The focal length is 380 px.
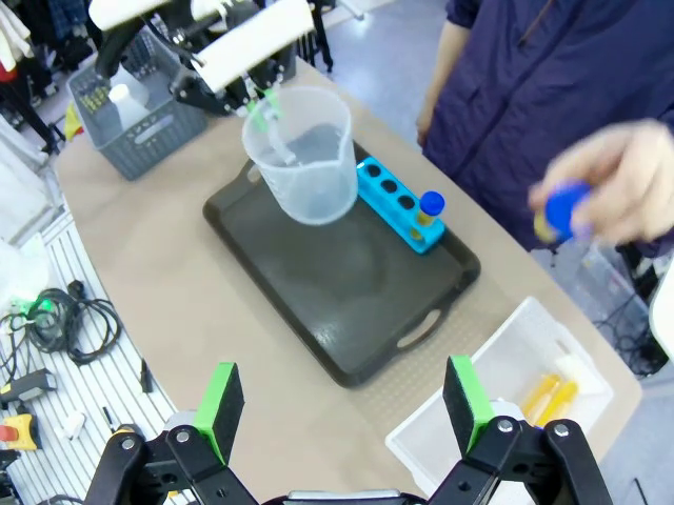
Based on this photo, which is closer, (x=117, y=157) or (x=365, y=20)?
(x=117, y=157)

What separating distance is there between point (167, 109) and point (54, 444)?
0.747 m

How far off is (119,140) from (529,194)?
0.709 m

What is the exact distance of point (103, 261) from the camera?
0.614 metres

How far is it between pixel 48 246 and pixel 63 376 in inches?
13.26

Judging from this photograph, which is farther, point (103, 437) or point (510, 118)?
point (103, 437)

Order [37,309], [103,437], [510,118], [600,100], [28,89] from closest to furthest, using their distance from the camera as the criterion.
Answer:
[600,100] < [510,118] < [103,437] < [37,309] < [28,89]

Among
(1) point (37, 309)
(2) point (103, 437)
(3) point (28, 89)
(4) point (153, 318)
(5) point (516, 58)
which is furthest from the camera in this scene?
(3) point (28, 89)

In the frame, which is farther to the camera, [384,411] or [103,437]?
[103,437]

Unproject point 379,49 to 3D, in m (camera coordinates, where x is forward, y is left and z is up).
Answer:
(2.072, -0.253, 1.271)

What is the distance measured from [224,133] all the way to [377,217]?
1.150 feet

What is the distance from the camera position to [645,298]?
1.333 metres

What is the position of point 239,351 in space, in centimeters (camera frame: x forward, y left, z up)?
(55.1, 14.8, -13.9)

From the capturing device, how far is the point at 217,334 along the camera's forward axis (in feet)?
1.847

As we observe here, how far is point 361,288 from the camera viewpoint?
58.0 centimetres

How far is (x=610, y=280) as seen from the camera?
141.0 centimetres

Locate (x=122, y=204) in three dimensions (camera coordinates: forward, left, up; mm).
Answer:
(655, 416, 107)

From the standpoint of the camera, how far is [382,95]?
1.924 metres

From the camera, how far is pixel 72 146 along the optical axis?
0.720 m

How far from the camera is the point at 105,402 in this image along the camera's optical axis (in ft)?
2.123

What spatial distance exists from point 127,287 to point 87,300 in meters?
0.207

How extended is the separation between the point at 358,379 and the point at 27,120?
2.211 metres

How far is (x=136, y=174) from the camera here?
2.168ft
